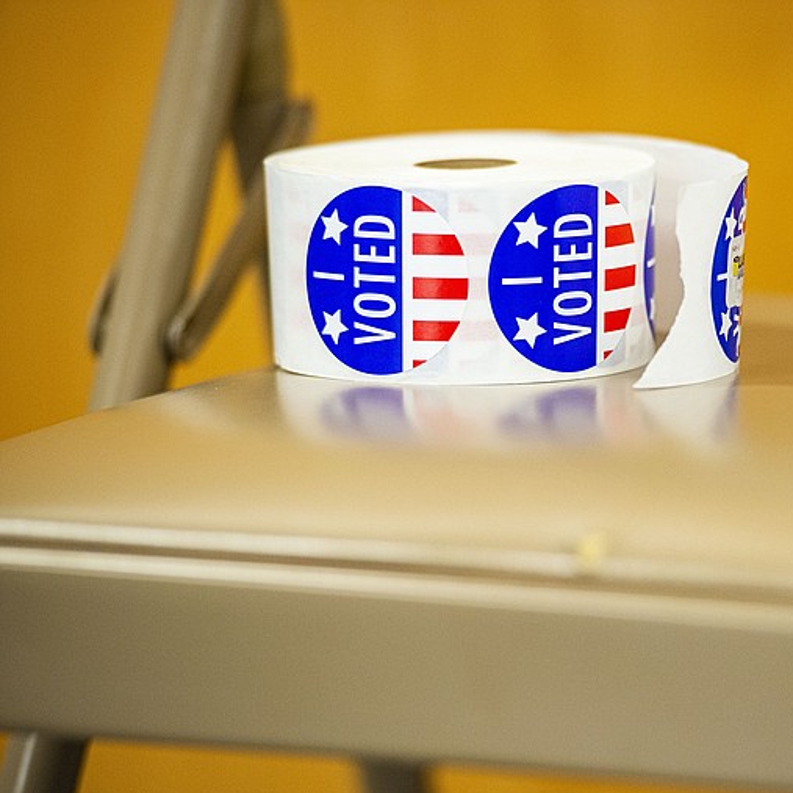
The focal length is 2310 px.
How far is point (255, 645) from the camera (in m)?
0.500
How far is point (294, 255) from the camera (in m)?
0.653
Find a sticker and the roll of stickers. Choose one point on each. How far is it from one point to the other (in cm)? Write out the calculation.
Sticker: pixel (565, 277), depth ~ 63.0 cm
Roll of stickers: pixel (505, 258), depth ~ 62.2 cm
Gap in the image plane ~ 1.6 cm
Depth gap = 63.0 - 62.2 = 0.8 cm
Distance = sqrt(gap in the image plane**2 + depth gap**2) = sqrt(1.6**2 + 0.8**2) = 1.8 cm
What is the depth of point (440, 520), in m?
0.506
